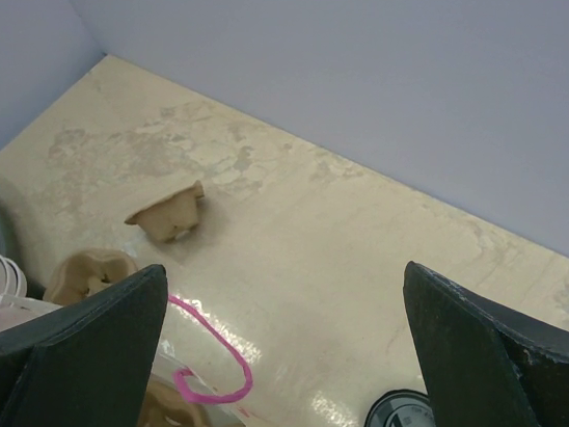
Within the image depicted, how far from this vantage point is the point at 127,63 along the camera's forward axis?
2.576 ft

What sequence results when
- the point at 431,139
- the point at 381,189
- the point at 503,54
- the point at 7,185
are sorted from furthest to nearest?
1. the point at 7,185
2. the point at 381,189
3. the point at 431,139
4. the point at 503,54

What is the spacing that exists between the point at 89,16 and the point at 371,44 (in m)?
0.568

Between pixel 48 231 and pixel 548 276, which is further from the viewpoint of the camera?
pixel 48 231

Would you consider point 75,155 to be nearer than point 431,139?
No

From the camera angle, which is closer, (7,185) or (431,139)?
(431,139)

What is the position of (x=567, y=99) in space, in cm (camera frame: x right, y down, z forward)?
(24.5, -9.9, 35.0)

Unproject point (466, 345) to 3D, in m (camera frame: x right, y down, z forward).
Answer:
(0.043, 0.031, 0.095)

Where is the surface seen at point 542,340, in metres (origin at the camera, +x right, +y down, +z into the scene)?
(0.050, 0.024, 0.077)

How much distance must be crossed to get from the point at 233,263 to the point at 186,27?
1.141 ft

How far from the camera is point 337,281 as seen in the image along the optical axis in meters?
0.518

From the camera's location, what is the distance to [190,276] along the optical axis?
1.795 ft

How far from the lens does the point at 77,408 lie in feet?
0.281

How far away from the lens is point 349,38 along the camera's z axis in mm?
442

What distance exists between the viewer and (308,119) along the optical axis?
59.4 centimetres

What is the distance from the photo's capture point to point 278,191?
59.6 cm

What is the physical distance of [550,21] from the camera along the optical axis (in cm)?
31.4

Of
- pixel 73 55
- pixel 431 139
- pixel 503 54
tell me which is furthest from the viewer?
pixel 73 55

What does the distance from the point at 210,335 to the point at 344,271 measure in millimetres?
186

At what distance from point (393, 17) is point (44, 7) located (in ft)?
2.064

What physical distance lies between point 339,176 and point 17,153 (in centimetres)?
55.6

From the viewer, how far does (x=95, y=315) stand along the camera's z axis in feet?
0.310

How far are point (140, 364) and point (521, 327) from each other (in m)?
0.103
